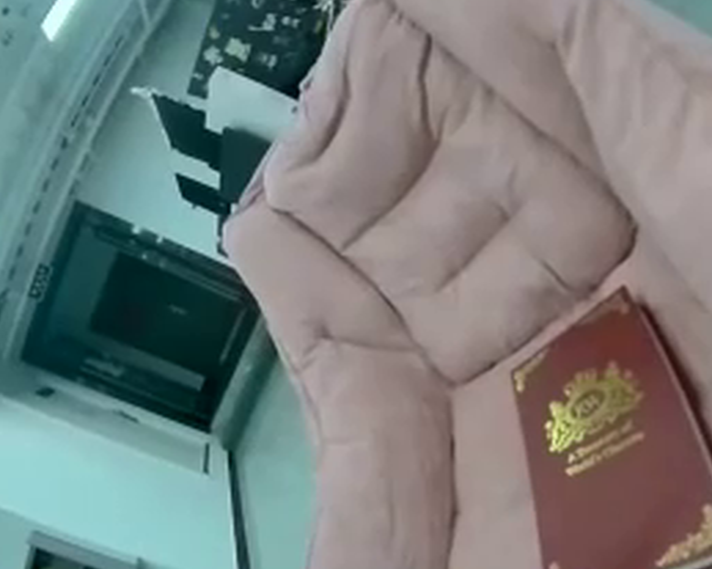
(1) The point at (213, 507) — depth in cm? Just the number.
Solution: 249
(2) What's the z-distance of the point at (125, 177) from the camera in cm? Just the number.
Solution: 371
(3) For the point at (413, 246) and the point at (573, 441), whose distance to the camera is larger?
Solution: point at (413, 246)
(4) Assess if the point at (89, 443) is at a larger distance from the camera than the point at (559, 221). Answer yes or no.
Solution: Yes.
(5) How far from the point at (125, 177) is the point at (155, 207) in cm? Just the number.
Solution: 43
